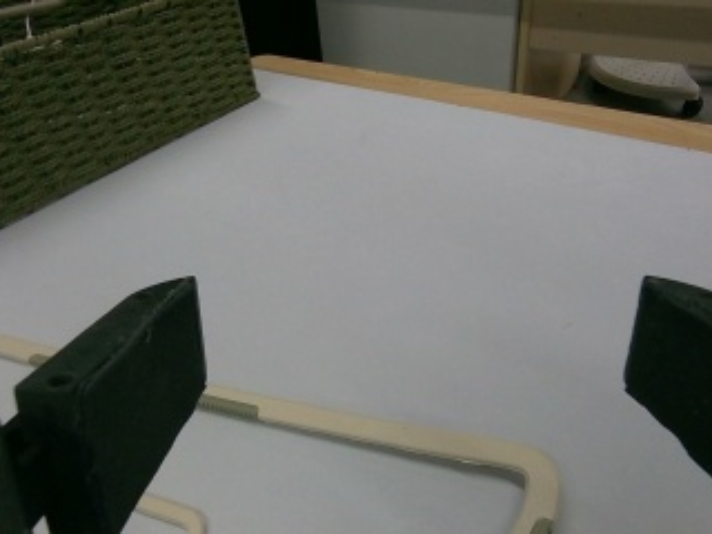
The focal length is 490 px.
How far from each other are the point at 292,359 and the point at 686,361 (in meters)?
0.20

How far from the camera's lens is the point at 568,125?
1.349 feet

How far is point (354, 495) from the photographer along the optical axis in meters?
0.20

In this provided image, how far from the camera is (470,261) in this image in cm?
29.9

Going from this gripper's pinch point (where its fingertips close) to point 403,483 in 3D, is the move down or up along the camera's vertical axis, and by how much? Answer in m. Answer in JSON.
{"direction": "down", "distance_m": 0.083}

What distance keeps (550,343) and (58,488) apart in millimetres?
227

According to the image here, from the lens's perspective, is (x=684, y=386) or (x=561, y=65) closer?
(x=684, y=386)

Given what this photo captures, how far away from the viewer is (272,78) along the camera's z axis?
1.951 feet

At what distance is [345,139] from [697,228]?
0.28m

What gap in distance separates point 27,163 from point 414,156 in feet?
1.03

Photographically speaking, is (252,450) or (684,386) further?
(252,450)

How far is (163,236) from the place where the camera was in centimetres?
36.1

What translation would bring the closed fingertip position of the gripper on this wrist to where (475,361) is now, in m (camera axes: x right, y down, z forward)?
(0.048, 0.041, 0.129)

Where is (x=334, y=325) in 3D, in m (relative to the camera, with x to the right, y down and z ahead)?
(-0.012, 0.033, 0.273)

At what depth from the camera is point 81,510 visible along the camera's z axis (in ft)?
0.21

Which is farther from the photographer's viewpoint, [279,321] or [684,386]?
[279,321]

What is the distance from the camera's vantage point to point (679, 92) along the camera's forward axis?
1.55 m

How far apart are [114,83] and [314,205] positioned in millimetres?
220

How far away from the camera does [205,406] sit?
24.0 centimetres

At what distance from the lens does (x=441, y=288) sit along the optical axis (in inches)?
11.18

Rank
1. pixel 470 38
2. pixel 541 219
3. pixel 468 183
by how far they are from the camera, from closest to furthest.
pixel 541 219 → pixel 468 183 → pixel 470 38

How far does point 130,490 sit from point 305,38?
1.61 m

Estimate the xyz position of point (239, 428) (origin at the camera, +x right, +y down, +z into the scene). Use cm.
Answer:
(-5.5, 7.6, 23.0)

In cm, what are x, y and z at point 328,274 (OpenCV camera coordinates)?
(-1.7, 0.5, 30.6)

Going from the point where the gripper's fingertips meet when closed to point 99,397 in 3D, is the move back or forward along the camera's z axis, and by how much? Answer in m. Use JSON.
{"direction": "back", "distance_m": 0.049}

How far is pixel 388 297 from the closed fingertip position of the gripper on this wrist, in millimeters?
173

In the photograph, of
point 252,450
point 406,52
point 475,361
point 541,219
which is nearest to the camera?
point 252,450
